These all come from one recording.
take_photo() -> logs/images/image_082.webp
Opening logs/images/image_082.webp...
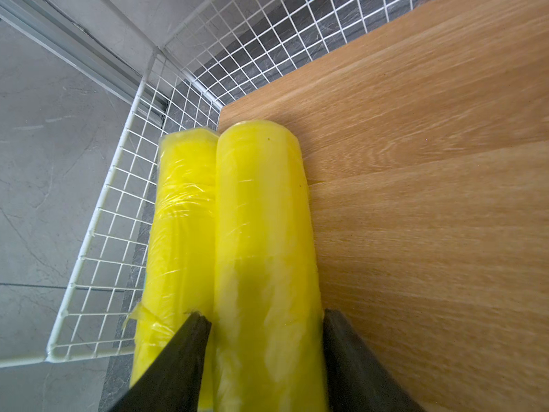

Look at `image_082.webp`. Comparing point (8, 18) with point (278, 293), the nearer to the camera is point (278, 293).
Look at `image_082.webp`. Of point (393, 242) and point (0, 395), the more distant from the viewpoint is point (0, 395).
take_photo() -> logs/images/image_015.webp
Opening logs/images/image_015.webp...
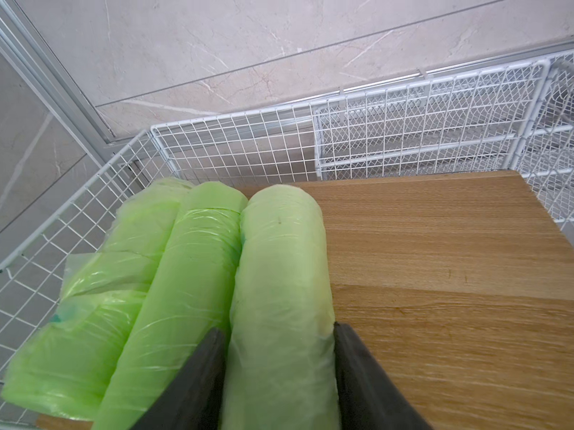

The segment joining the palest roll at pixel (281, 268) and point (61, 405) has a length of eleven centimetres.
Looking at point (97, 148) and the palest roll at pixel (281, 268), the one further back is point (97, 148).
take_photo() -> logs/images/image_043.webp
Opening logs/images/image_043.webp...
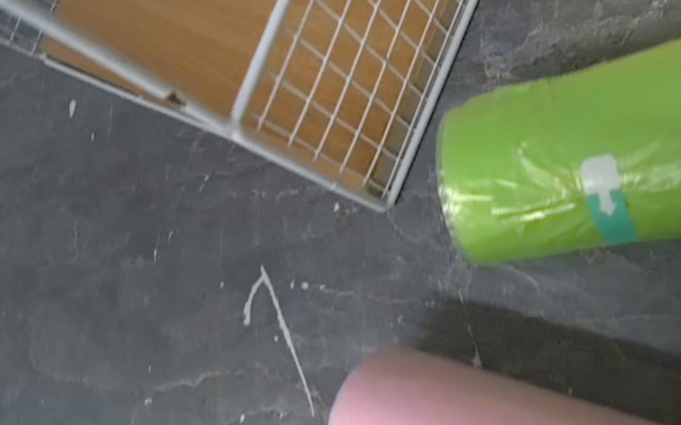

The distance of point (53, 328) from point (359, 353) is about twenty-one centimetres.
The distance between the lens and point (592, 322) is eighteen centimetres.
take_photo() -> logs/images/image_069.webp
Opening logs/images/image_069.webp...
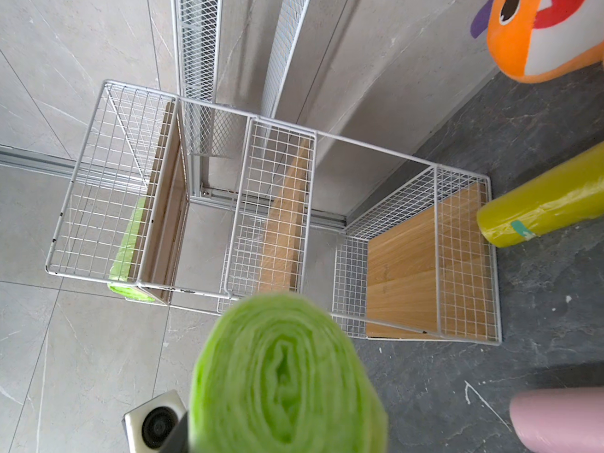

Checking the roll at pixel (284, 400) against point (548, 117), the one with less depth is the roll at pixel (284, 400).
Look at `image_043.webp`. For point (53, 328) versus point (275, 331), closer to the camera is point (275, 331).
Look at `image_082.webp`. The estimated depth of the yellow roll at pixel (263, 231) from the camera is nine centimetres.
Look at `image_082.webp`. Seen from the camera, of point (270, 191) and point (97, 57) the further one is point (97, 57).
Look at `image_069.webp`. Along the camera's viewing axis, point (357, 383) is seven centimetres out.
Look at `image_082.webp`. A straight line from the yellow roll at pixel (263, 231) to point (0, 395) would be thirty-two centimetres long.
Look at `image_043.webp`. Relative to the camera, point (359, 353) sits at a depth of twenty-four centimetres.
